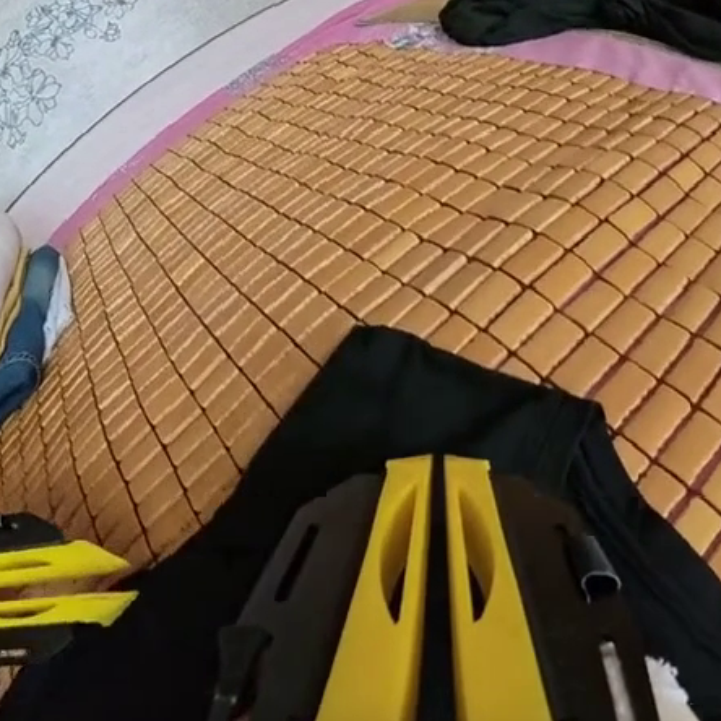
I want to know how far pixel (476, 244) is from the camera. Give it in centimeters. 35.0 centimeters.
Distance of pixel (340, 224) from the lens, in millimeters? 438 millimeters.
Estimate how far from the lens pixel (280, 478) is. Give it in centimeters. 29.0 centimeters.
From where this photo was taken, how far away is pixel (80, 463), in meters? 0.394 meters.
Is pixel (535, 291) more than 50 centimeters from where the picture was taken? No.
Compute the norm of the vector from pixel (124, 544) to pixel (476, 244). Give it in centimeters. 35.9 centimeters.
